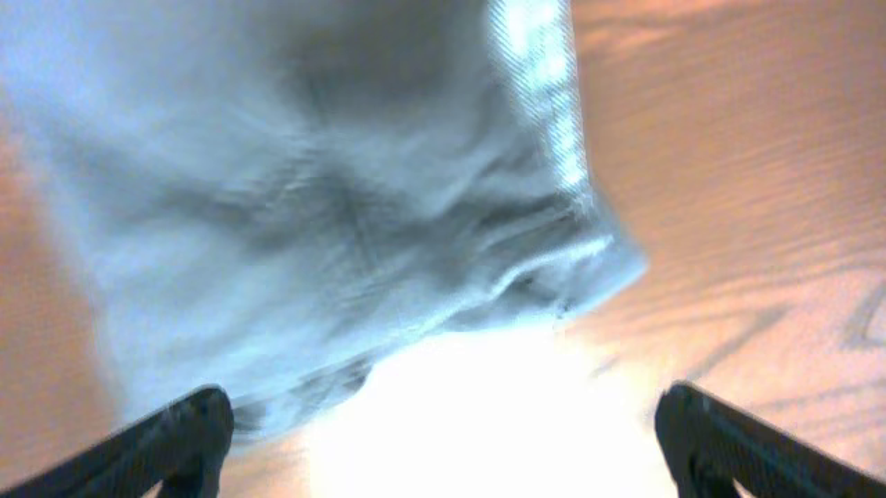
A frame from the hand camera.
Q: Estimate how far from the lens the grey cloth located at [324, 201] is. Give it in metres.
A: approximately 0.255 meters
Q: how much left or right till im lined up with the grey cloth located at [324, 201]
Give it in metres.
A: 0.069 meters to the left
